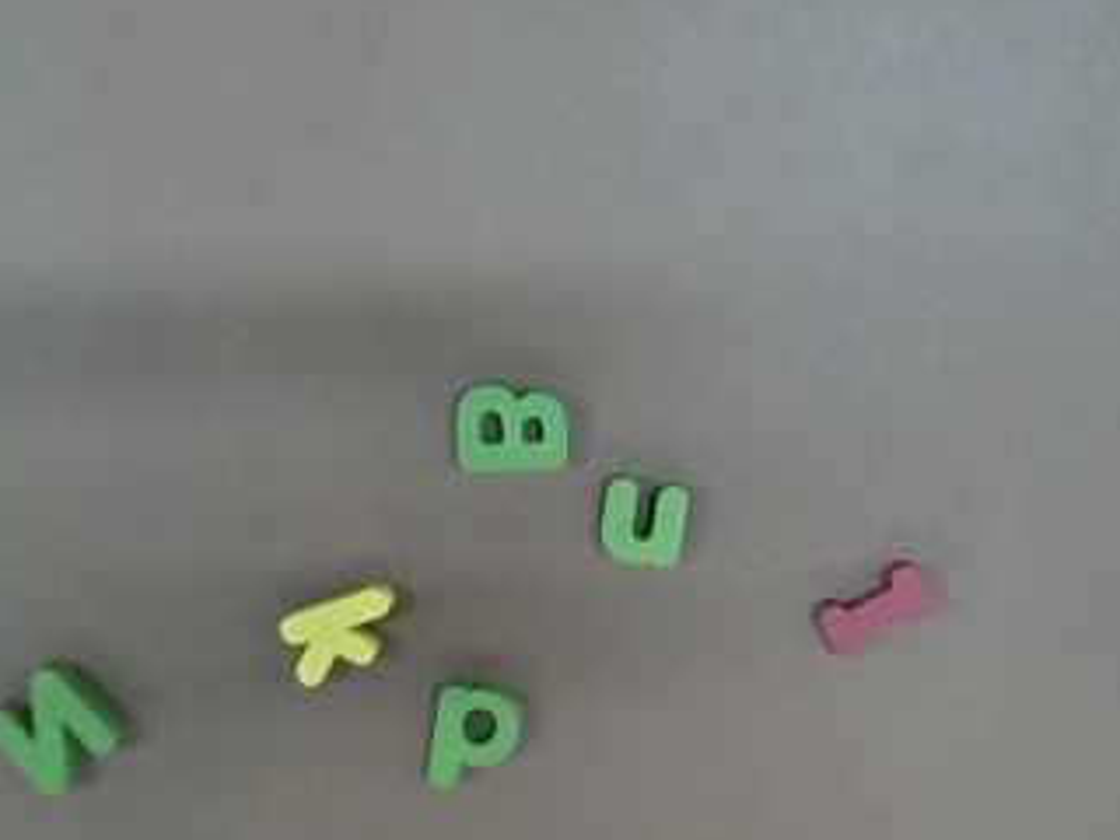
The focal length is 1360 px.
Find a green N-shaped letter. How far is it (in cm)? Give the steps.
Pixel: (68, 719)
Opposite edges: (18, 764), (98, 690)
Apparent size = sqrt((98 - 18)^2 + (764 - 690)^2) = 109 px
Physical size ≈ 3.4 cm
Distance from the camera = focal length * physical size / apparent size = 1360 * 3.4 / 109 = 42.4 cm
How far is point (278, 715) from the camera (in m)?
0.407
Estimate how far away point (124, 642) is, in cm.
40.4
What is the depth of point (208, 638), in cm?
40.3
